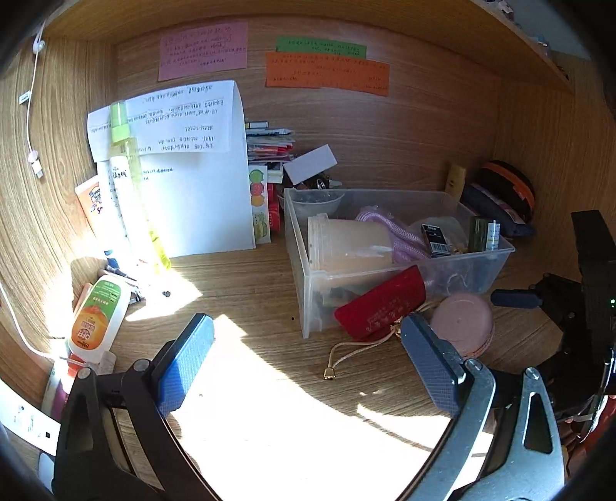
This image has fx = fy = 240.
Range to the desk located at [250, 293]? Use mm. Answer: Looks like 249 millimeters.
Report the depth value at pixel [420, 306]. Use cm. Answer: Somewhere near 19.6 centimeters.
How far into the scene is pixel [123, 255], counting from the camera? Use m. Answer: 0.255 meters, roughly.
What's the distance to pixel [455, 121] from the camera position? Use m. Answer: The depth is 0.370 meters.
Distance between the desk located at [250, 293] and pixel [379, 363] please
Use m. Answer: Around 0.150 meters.
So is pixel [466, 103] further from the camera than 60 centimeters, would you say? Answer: no
